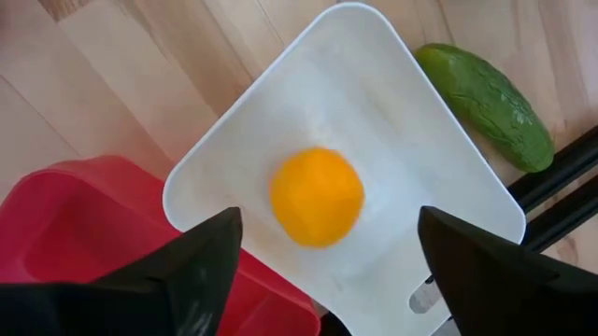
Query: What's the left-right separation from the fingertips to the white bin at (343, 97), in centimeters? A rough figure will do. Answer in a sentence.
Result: For the fingers to line up with the white bin at (343, 97), the hand should shift 2 cm right.
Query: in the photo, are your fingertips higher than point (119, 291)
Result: Yep.
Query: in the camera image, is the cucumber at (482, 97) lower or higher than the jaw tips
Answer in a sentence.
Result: In the camera image, the cucumber at (482, 97) appears higher than the jaw tips.
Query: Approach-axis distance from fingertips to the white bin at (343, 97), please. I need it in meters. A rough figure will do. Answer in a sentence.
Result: Measured along the approach axis, the fingertips are short of the white bin at (343, 97) by 0.13 m.
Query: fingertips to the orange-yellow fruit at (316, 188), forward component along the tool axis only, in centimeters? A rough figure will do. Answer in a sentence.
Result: The forward distance from the fingertips along the gripper's pointing direction to the orange-yellow fruit at (316, 188) is 9 cm.
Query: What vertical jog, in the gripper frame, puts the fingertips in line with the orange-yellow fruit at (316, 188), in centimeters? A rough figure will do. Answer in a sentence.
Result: The up/down offset of the orange-yellow fruit at (316, 188) from the tool axis, in the tool frame, is 3 cm down.
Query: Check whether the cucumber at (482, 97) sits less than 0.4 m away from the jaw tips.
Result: yep
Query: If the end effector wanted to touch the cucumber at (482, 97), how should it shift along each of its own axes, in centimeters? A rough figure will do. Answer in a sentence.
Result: The TCP reaches the cucumber at (482, 97) after a tool-frame translation of 12 cm right, 3 cm up and 13 cm forward.
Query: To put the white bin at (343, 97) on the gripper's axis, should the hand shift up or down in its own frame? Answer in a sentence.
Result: In the end effector's frame, the vertical direction toward the white bin at (343, 97) is up.
